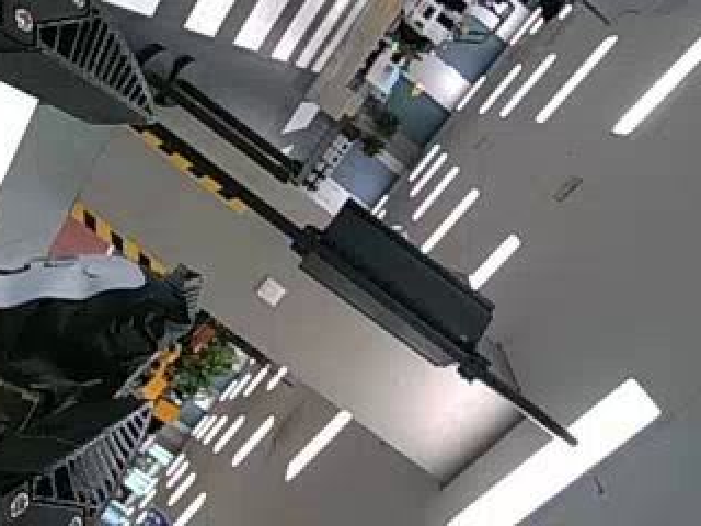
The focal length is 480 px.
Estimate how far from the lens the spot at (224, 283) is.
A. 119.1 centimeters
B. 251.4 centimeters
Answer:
B
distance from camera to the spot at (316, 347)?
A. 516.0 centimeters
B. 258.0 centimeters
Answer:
B
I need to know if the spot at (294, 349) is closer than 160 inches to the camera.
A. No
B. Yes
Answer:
B
